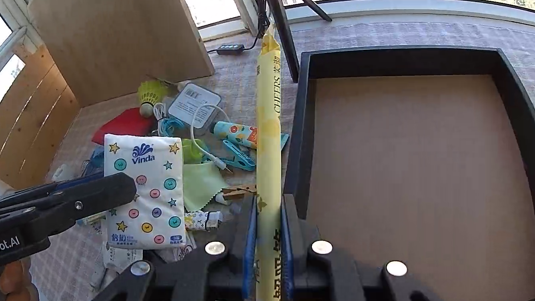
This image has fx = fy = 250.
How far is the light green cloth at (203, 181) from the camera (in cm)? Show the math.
Actual size: about 5.3 cm
Edge pixels: (202, 163), (206, 204)
Size in the image = sqrt((206 - 202)^2 + (204 - 163)^2) = 41 px
Depth = focal length * actual size / size in the image = 250 * 5.3 / 41 = 32.3 cm
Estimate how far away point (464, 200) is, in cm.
19.6
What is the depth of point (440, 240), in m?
0.186
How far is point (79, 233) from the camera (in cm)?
34.3
